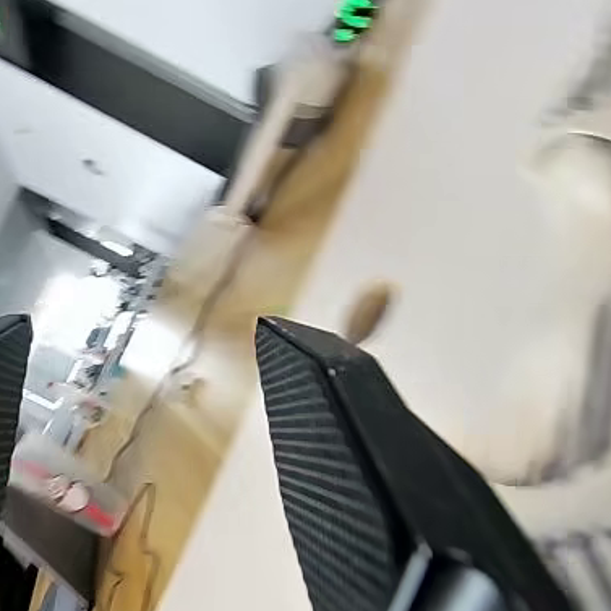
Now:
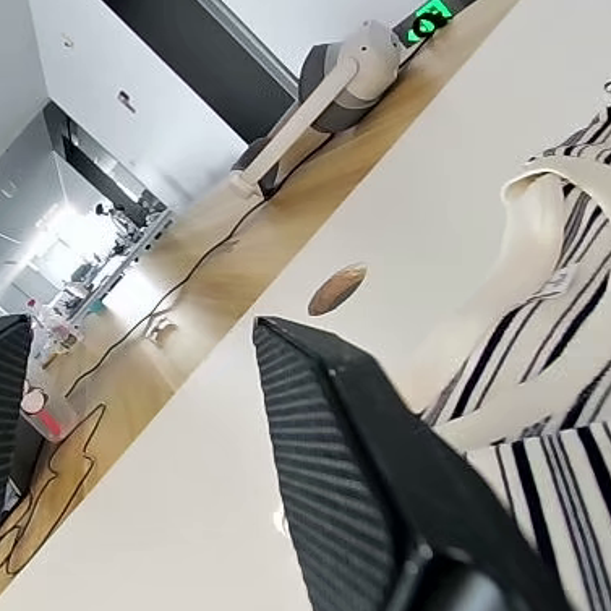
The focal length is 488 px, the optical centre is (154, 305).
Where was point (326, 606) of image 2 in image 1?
on the gripper
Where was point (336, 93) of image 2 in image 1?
[291, 108]
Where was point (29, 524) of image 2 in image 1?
out of view
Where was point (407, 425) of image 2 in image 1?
on the gripper
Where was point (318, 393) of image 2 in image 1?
on the gripper
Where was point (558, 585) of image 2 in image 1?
on the gripper
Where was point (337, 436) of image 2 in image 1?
on the gripper
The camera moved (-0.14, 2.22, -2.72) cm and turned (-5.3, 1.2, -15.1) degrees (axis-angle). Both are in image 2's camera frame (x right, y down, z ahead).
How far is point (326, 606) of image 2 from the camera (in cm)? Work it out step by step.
Match in image 1: it moves with the camera, so can't triangulate
Depth by eye: about 7.0 cm
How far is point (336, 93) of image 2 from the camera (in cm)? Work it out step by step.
Match in image 1: (291, 108)
Lens distortion: small
With the camera's turn undone = (291, 108) rotated by (5.3, -1.2, 15.1) degrees = (339, 99)
Shift in y = 99 - 93 = 6 px, too small to triangulate
Depth by eye: about 65.1 cm
